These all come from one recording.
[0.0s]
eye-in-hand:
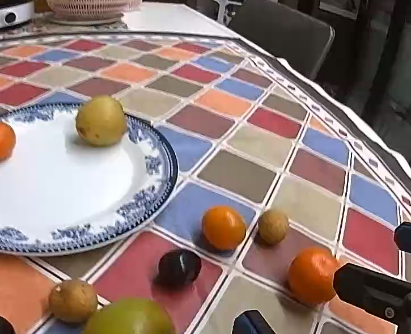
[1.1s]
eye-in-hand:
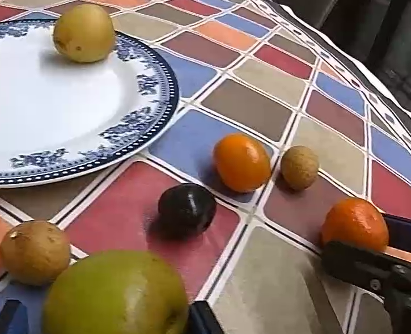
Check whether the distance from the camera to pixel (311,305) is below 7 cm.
No
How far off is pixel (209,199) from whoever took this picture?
Maybe 15.9 cm.
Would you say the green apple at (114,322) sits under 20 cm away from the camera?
Yes
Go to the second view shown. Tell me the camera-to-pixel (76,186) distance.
I'd say 16.6 cm.
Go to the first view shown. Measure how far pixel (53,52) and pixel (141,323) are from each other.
My estimate is 54.1 cm.
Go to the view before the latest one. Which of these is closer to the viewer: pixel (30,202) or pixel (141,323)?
Pixel (141,323) is closer to the camera.
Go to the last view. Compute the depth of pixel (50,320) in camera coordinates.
Looks like 8.6 cm.
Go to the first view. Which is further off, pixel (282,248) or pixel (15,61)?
I think pixel (15,61).
